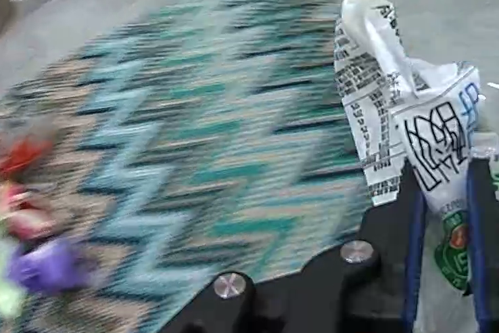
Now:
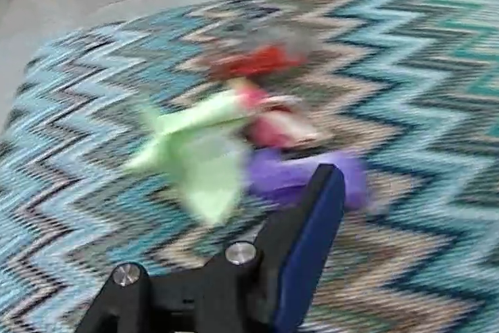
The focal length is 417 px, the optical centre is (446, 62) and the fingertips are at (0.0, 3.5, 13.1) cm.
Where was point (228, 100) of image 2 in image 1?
out of view
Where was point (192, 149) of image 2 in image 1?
out of view
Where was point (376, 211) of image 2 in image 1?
[99, 285]
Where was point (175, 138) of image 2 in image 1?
out of view
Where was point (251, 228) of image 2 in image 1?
[32, 315]
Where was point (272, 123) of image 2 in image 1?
[20, 220]
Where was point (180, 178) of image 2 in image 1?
out of view
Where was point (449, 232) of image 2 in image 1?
[155, 298]
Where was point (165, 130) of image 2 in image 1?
out of view
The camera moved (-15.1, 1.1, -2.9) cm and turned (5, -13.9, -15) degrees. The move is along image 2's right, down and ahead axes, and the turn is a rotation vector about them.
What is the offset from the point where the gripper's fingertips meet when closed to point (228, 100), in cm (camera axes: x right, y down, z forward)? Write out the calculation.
Match in image 1: out of view, so can't triangulate
Estimated depth ≈ 22.0 cm
Right of the camera ≈ -12.8 cm
Down from the camera ≈ 2.2 cm
From the fingertips = (right, down, depth) − fingertips = (-12.8, 2.2, 22.0) − (0.0, 3.5, 13.1) = (-12.8, -1.3, 8.9) cm
Between the fingers? no
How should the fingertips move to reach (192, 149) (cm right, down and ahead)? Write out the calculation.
Match in image 1: out of view, so can't triangulate
Estimated depth ≈ 21.0 cm
Right of the camera ≈ -15.1 cm
Down from the camera ≈ 5.2 cm
From the fingertips = (right, down, depth) − fingertips = (-15.1, 5.2, 21.0) − (0.0, 3.5, 13.1) = (-15.1, 1.7, 7.9) cm
Between the fingers? no
